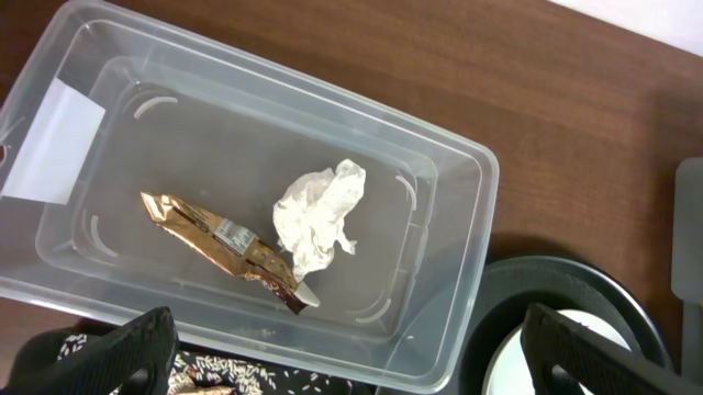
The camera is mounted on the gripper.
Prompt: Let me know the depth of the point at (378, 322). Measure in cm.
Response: About 34.6 cm.

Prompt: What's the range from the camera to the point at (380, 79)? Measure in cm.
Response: Approximately 37.5 cm.

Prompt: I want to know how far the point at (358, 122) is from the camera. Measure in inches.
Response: 11.8 in, roughly.

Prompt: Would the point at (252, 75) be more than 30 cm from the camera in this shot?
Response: No.

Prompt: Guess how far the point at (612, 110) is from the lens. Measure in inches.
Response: It's about 17.2 in away.

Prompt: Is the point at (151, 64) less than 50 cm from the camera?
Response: Yes.

